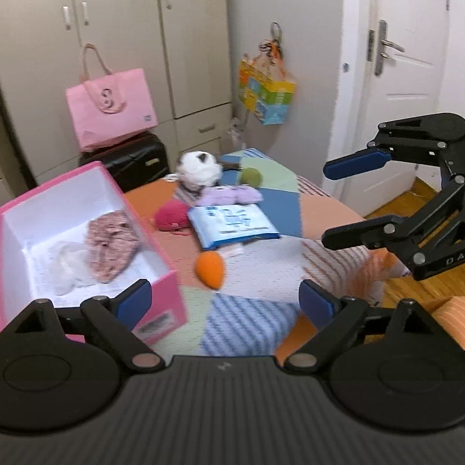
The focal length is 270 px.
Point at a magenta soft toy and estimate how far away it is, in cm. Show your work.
Pixel: (171, 216)
Endpoints: (154, 215), (187, 214)
Apparent size = sqrt((187 - 154)^2 + (215 - 214)^2) = 33 px
True size: about 5.5 cm
Distance = focal length * true size / apparent size = 270 * 5.5 / 33 = 45.0 cm
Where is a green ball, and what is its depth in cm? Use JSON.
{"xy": [251, 176], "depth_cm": 49.7}
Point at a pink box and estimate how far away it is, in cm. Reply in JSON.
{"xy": [162, 290], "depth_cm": 24.9}
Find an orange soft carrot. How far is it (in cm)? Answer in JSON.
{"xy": [211, 266], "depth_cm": 34.8}
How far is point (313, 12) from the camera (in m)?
0.67
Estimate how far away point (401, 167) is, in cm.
127.3
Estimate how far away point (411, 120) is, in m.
0.17
